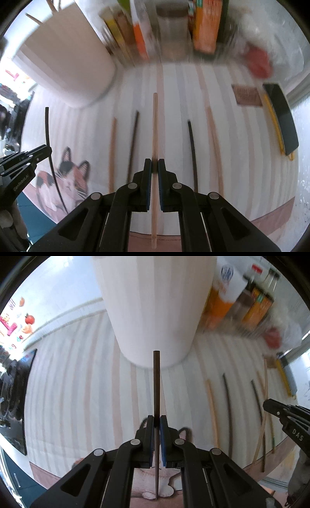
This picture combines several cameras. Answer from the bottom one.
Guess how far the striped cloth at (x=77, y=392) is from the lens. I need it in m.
0.218 meters
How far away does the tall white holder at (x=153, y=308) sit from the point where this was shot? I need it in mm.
110 millimeters
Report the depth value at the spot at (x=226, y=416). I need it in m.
0.200 meters
